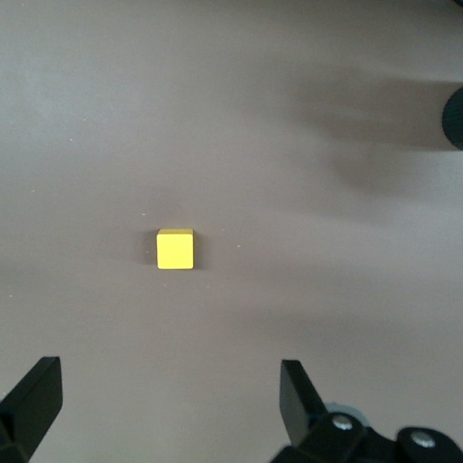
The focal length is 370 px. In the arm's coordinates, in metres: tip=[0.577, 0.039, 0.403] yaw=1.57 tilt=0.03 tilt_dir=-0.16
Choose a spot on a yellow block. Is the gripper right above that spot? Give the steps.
Yellow block: pixel (174, 241)
Where the gripper would land: (189, 240)
Error right in the picture: about -0.021 m
Error up in the picture: about -0.002 m
Picture right, in the arm's axes = (cos(yaw), sin(yaw)) = (cos(1.57), sin(1.57)) = (0.001, 1.000)
Picture up, in the arm's axes = (-sin(yaw), cos(yaw)) = (-1.000, 0.001)
Move = error right * picture right + error up * picture up = -0.021 * (0.001, 1.000) + (-0.002) * (-1.000, 0.001) = (0.002, -0.021) m
Goal = tip + move = (0.577, 0.039) + (0.002, -0.021) = (0.579, 0.018) m
Distance to move = sqrt(0.002^2 + (-0.021)^2) = 0.021 m
Lined up (within 0.02 m)? 0.021 >= 0.02, so no
